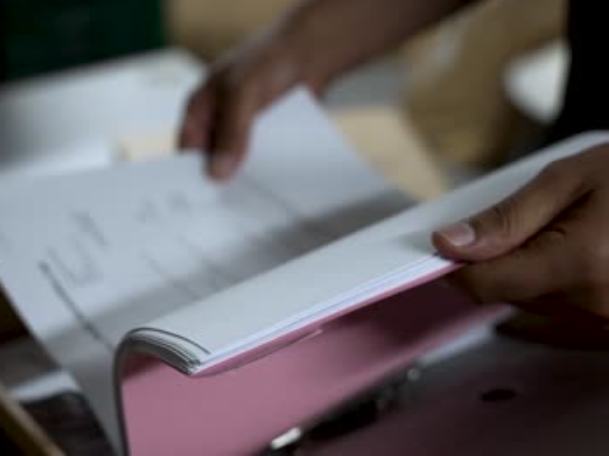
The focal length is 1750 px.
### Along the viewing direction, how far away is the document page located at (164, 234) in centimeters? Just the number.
86.2

